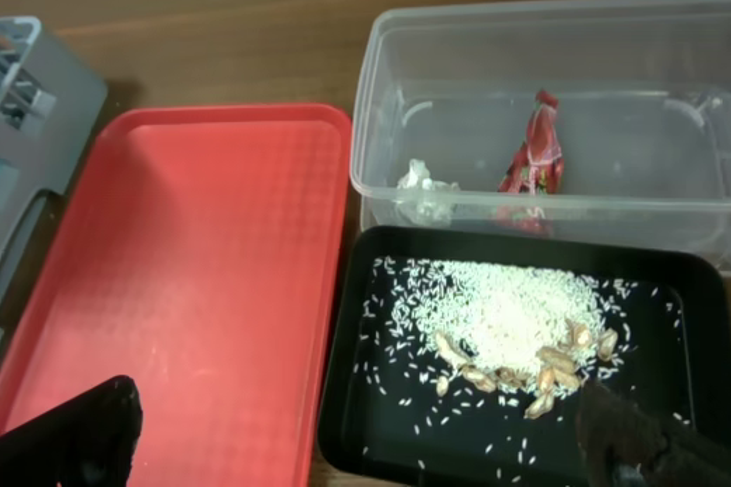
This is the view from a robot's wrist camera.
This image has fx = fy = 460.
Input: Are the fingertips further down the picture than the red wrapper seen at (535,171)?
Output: Yes.
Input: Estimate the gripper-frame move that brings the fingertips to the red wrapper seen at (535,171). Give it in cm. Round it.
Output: Right: 15 cm, down: 5 cm, forward: 32 cm.
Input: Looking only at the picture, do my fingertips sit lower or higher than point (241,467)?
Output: Higher.
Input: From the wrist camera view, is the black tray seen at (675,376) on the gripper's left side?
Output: No.
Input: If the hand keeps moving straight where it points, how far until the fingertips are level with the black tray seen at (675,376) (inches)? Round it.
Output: 7 in.
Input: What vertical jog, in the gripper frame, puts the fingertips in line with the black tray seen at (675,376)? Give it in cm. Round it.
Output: Down: 16 cm.
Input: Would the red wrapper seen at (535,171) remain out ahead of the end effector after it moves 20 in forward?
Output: No.
